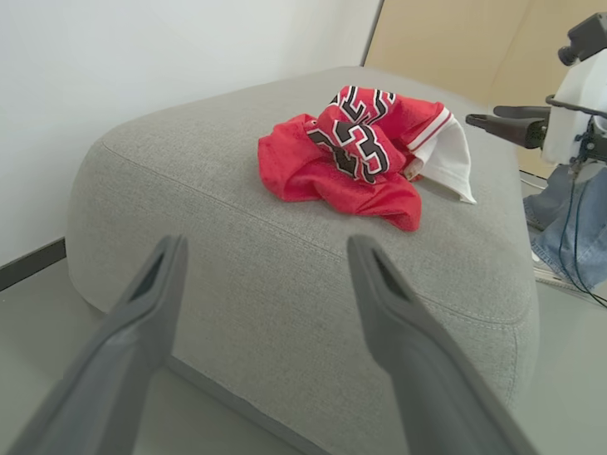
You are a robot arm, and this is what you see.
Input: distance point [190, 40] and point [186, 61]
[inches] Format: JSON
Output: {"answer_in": 1.8}
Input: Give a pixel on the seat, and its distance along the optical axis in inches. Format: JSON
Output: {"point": [285, 291], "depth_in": 16.4}
